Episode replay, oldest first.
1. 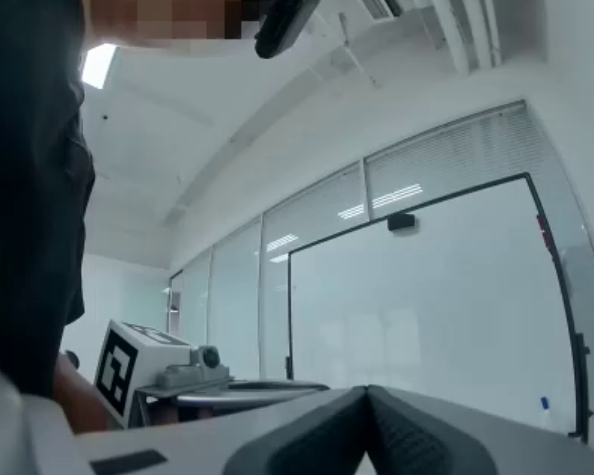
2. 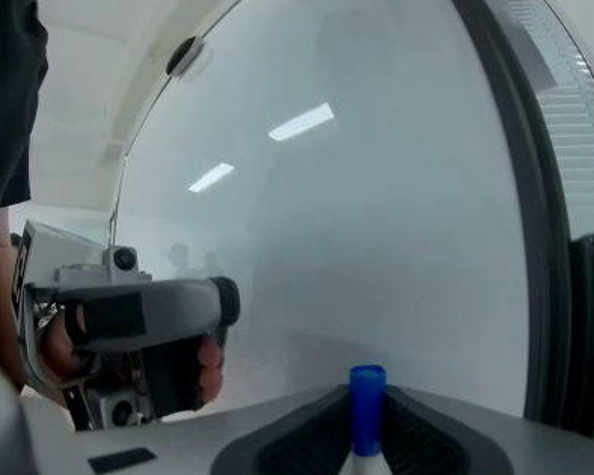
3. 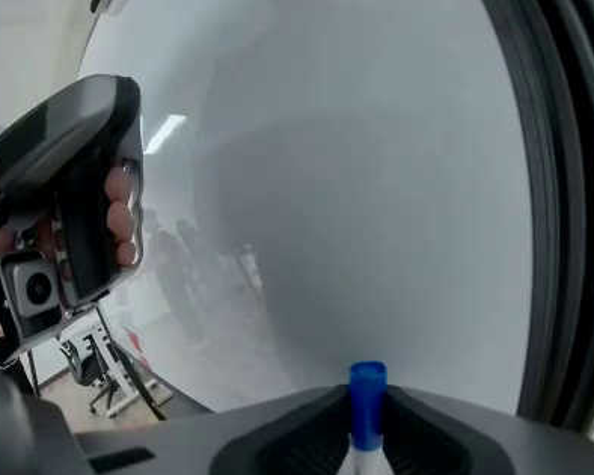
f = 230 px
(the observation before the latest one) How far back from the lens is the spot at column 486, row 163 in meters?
0.095 m, roughly.
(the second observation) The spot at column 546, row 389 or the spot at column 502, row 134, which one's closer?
Should be the spot at column 546, row 389.
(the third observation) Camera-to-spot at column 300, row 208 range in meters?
Close to 0.113 m.
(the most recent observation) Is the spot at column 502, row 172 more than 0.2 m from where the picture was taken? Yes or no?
No
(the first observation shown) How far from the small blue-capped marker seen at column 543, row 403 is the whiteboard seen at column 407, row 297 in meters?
Estimated: 0.619 m.
